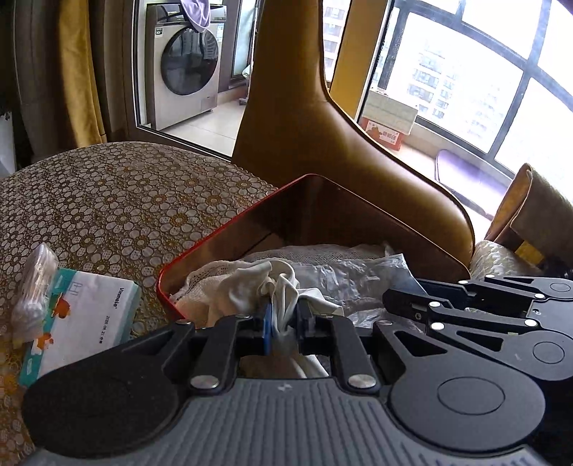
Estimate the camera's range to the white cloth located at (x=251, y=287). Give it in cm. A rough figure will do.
Around 14 centimeters.
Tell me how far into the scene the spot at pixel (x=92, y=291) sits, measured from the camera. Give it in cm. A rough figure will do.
Roughly 17 centimeters.
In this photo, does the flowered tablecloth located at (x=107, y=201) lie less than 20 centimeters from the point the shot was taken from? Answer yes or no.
no
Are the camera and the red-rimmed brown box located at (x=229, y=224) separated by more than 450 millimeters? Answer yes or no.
no
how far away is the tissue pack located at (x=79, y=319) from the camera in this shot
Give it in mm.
148 millimeters or so.
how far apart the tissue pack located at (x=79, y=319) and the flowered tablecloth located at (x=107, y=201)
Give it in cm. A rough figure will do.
17 centimeters or so.
